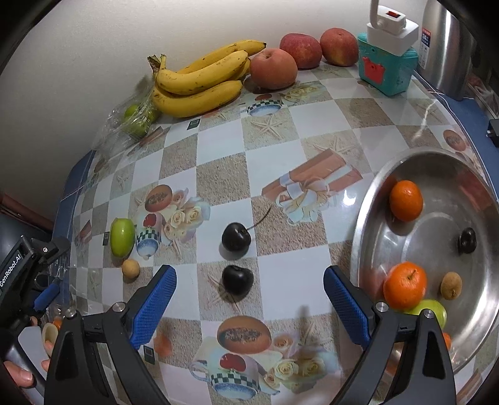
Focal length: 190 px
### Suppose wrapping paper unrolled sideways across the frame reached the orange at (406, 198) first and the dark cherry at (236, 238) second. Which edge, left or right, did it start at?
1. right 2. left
1

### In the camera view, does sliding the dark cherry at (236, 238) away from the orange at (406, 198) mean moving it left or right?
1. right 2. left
2

